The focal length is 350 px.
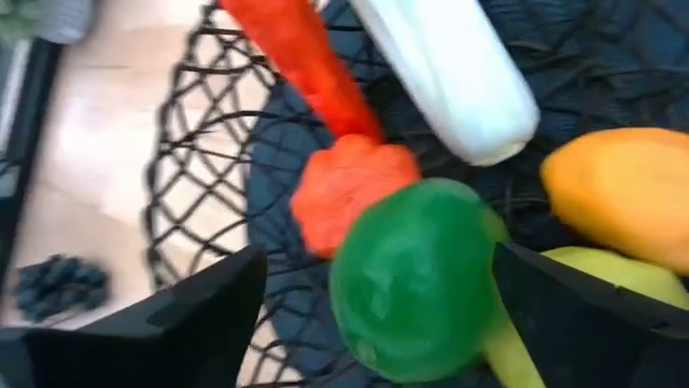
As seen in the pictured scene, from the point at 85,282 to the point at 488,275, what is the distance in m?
0.45

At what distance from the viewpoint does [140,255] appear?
37.5 centimetres

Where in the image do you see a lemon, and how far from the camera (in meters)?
(619, 183), 0.133 meters

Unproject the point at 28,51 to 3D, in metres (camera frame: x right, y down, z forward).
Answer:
(-0.503, -0.229, 0.547)

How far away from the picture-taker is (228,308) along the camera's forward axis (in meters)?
0.08

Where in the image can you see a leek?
(447, 65)

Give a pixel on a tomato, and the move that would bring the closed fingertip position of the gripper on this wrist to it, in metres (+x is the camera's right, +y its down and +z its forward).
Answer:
(345,188), offset (-0.011, -0.023, 0.071)

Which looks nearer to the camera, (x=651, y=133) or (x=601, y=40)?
(x=651, y=133)

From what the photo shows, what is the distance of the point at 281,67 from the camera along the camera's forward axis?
186 mm

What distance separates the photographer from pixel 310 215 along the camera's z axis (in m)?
0.19

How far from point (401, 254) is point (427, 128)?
13.3cm

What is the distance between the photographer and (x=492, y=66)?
15.0 centimetres

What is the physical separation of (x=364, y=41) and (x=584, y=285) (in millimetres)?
235

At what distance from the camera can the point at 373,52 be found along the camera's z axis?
25.4 cm

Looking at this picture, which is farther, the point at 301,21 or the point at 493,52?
the point at 301,21

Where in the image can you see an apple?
(630, 281)

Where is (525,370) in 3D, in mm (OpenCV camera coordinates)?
(67, 65, 128)

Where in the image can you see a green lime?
(415,274)

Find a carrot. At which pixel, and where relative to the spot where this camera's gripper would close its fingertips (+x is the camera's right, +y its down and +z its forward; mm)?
(307, 58), offset (-31, -90, 71)

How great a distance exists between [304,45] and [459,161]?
4.45 inches

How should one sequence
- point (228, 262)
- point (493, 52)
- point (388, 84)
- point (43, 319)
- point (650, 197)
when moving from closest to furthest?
point (228, 262) < point (650, 197) < point (493, 52) < point (388, 84) < point (43, 319)

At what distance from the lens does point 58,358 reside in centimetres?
3.9

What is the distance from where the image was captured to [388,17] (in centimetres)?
15.2
